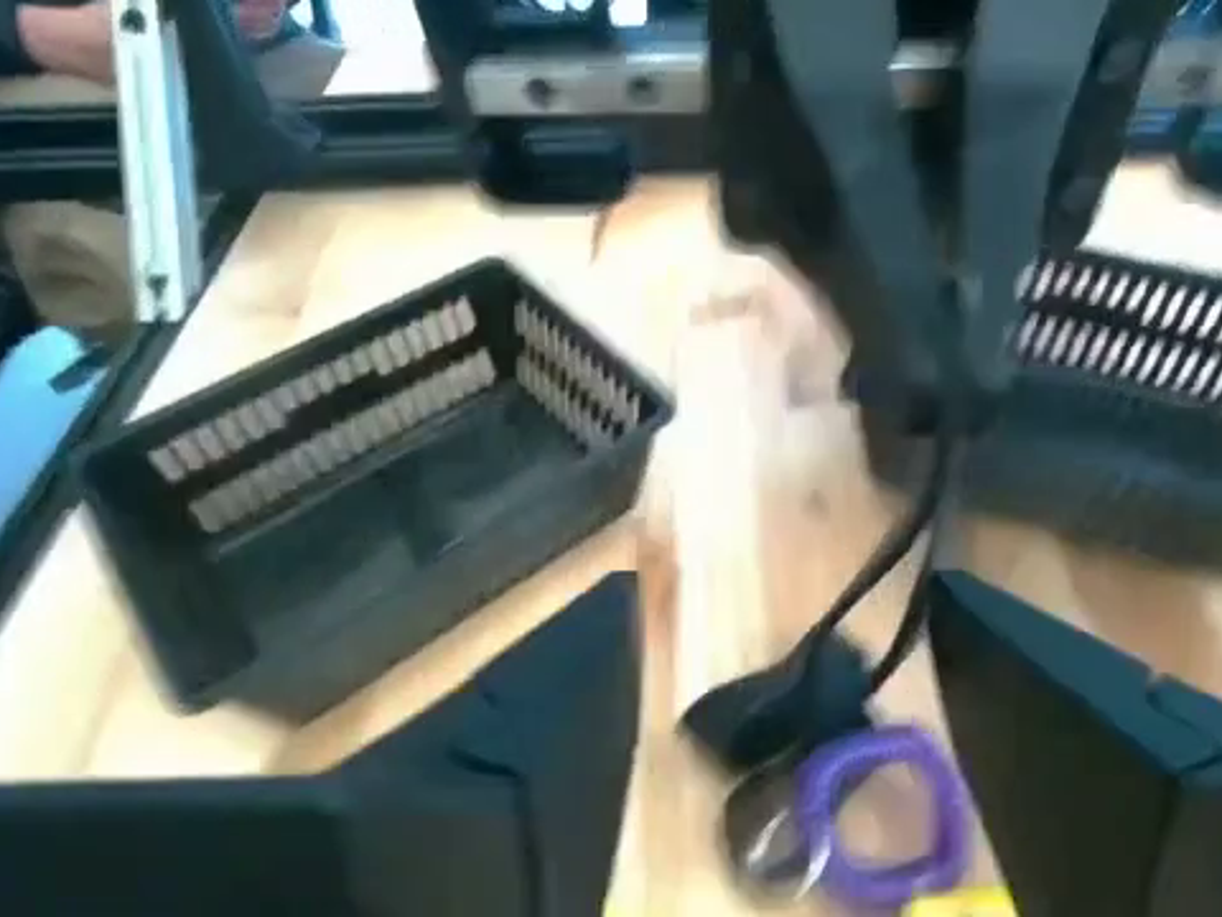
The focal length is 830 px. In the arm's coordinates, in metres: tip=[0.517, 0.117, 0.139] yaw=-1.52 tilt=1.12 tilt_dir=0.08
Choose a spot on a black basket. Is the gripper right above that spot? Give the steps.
Black basket: pixel (332, 500)
Spot straight below the gripper: (805, 881)
Offset right in the picture ≈ -0.164 m
Offset up in the picture ≈ 0.135 m
Picture right, in the arm's axes = (cos(yaw), sin(yaw)) = (cos(-1.52), sin(-1.52)) = (0.051, -0.999)
Picture up, in the arm's axes = (-sin(yaw), cos(yaw)) = (0.999, 0.051)
Move = offset right × picture right + offset up × picture up = -0.164 × (0.051, -0.999) + 0.135 × (0.999, 0.051) = (0.127, 0.171) m
Target = tip + move = (0.517, 0.117) + (0.127, 0.171) = (0.644, 0.288) m
Length of the move = √(0.127² + 0.171²) = 0.213 m
Lined up (within 0.02 m)? 0.213 ≥ 0.02, so no
